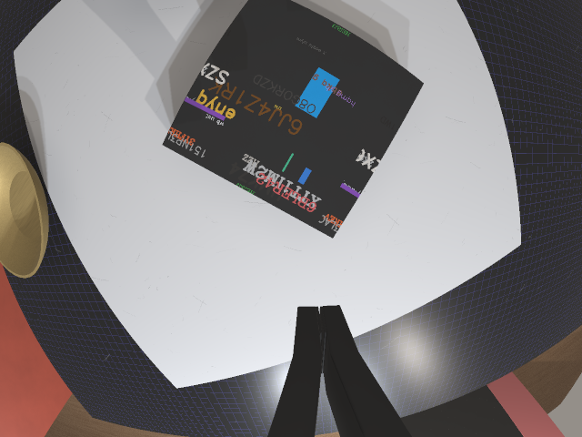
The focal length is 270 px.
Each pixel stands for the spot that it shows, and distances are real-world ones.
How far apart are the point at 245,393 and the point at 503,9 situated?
50.7cm

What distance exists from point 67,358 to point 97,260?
0.668ft

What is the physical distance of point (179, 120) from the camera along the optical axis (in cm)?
15.2

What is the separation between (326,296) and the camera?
222mm

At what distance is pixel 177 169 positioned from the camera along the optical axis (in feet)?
0.62

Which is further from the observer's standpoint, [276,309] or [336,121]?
[276,309]

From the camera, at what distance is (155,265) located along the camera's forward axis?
0.21 m

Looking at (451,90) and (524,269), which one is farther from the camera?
(524,269)

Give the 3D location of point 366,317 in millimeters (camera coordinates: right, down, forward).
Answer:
(71, 92, 231)

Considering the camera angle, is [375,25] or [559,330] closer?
[375,25]

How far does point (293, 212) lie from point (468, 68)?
0.659 ft

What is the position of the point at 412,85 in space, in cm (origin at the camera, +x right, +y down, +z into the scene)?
(8.1, -8.9, 15.0)

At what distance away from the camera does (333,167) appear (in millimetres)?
164

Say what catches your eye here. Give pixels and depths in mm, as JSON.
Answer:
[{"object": "bowl", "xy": [21, 214], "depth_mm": 186}, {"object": "box", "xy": [294, 111], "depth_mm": 154}]

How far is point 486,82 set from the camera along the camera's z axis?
0.577 ft

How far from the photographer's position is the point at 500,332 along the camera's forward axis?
0.840 feet

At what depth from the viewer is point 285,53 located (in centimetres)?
14.3

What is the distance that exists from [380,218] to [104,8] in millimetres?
310
